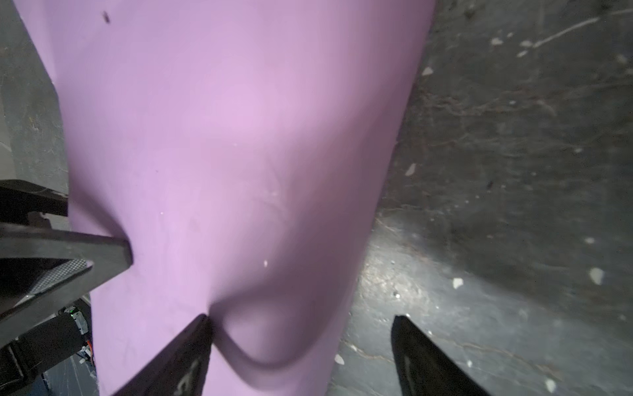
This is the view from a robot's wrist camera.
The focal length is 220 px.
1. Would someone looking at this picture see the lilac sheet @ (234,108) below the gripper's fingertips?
No.
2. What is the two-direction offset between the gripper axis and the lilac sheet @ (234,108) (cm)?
The gripper should go 1.8 cm to the left and 8.1 cm up.
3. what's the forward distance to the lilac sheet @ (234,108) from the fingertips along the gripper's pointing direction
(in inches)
Approx. 0.2 in.
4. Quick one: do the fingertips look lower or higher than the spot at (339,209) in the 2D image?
The fingertips are lower in the 2D image.
